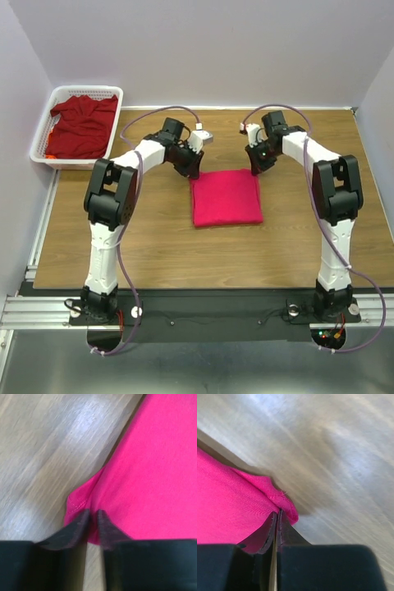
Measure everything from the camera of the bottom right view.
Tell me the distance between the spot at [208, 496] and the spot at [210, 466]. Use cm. 3.2 cm
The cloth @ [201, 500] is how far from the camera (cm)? 15.4 cm
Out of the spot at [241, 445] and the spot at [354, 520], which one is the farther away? The spot at [354, 520]
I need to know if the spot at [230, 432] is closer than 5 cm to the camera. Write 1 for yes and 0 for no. 0
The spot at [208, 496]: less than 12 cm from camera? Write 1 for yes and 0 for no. 0
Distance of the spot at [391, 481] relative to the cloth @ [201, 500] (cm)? 17.4 cm
